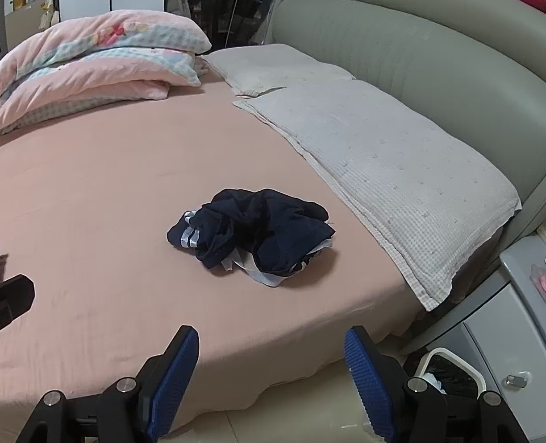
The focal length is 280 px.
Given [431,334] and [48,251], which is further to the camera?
[431,334]

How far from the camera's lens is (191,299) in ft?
1.16

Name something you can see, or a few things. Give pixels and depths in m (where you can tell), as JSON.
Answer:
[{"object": "pink bed sheet", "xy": [87, 198], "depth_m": 0.477}, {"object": "folded pink quilt", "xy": [87, 64], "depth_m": 0.640}, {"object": "grey nightstand", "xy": [542, 340]}]

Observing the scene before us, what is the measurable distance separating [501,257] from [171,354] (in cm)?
62.3

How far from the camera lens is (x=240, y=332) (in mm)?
328

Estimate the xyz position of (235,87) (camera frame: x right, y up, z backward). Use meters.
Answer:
(-0.133, 0.488, -0.909)

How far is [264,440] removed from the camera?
0.59 metres

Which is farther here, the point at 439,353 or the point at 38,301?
the point at 439,353

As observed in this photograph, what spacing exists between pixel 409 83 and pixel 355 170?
0.47 metres

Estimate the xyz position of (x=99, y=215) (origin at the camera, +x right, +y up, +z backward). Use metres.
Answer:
(-0.325, 0.020, -0.446)

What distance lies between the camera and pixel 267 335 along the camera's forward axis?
0.33m

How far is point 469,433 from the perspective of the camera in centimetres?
5.4

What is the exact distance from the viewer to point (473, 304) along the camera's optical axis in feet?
1.70

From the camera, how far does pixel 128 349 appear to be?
289mm

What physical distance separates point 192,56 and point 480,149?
947 mm

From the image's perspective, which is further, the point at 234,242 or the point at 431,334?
the point at 431,334

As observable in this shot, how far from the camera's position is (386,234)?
436 millimetres

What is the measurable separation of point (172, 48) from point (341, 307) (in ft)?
3.06
